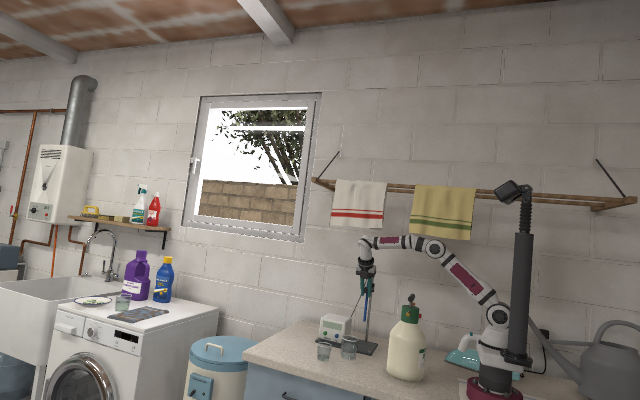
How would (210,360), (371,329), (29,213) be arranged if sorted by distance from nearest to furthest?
(210,360) → (371,329) → (29,213)

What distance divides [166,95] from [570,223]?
255.8cm

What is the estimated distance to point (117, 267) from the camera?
2.410 metres

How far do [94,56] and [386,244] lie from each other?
9.414 feet

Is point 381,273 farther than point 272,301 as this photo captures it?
No

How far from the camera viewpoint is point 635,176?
145.6cm

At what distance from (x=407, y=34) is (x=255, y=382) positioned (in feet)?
6.140

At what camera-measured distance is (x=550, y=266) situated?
1.522 metres

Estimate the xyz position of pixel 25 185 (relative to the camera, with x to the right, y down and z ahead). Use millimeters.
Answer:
(-2493, -123, 2877)

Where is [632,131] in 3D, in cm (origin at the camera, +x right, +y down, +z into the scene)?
(136.0, -29.8, 147.9)

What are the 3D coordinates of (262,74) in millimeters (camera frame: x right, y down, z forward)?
(-369, -806, 2182)

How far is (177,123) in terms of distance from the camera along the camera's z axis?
93.74 inches

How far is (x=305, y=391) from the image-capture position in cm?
125.3

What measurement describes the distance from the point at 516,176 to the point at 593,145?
0.334m

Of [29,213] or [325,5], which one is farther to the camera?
[29,213]

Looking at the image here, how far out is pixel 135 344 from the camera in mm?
1541

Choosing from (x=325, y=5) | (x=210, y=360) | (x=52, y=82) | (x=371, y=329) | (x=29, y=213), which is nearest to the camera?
(x=210, y=360)

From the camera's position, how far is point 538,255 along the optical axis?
1545 mm

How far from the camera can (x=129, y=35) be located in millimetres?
2470

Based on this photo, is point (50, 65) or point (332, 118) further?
point (50, 65)

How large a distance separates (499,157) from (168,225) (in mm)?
2039

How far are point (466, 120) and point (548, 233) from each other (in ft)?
2.142

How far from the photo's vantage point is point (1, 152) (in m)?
3.052
